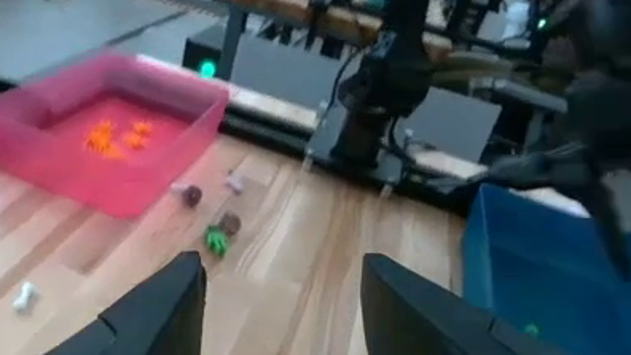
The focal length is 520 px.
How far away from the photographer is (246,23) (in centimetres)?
176.3

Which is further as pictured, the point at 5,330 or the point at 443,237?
the point at 443,237

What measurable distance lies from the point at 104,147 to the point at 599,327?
1.875 feet

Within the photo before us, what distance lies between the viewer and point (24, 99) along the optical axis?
53.1 centimetres

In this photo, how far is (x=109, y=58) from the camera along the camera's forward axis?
0.679 meters

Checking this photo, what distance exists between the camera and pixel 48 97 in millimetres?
573

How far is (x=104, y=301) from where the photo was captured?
0.394 meters

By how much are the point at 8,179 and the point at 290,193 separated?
0.313 m

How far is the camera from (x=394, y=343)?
87 mm

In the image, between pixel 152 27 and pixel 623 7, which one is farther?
pixel 152 27

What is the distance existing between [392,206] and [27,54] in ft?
9.691

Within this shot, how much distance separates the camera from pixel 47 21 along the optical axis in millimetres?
3407

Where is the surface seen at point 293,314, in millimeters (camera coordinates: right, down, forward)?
(-20, 120, 450)

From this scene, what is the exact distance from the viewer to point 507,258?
24.95 inches

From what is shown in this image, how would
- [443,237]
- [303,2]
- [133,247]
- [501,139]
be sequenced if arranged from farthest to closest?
[501,139], [303,2], [443,237], [133,247]

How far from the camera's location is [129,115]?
673 mm

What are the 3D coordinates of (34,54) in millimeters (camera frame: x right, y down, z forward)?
(-1686, -741, 2902)

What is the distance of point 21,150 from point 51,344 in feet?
0.716

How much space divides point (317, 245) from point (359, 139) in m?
0.187

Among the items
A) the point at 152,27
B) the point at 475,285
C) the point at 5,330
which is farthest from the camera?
the point at 152,27

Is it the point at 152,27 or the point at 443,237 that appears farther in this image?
the point at 152,27

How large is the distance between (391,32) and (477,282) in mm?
306

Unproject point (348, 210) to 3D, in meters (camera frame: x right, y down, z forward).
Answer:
(0.036, 0.040, 0.625)
